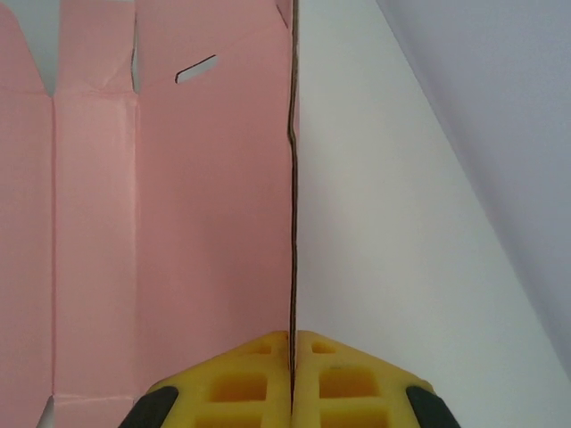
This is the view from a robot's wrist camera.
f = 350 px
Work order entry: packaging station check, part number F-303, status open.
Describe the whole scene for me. A yellow gripper at the bottom of the view holds the edge of a pink piece of folded cardboard with creases and a small cut-out slot. A plain white surface lies to the right, with a pale lavender-grey area beyond it.
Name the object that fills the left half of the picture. It is a pink piece of creased cardboard that looks like an unfolded box.
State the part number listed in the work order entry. The part number is F-303.
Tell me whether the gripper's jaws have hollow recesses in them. Yes, the jaws have several recessed openings.
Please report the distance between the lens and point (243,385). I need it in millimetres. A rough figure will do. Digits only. 72
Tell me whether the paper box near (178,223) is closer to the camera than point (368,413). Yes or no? no
